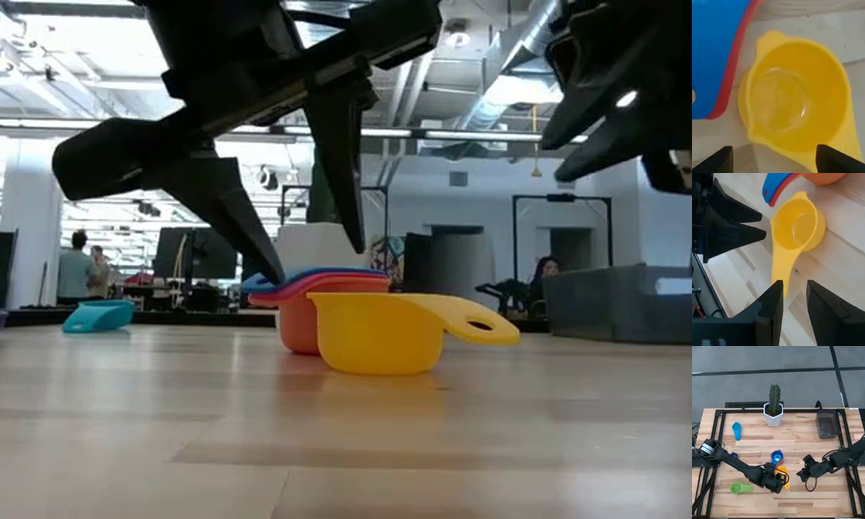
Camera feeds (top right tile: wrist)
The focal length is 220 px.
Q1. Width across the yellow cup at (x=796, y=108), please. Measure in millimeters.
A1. 76 mm

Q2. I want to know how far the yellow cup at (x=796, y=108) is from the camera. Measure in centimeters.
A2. 16.6 cm

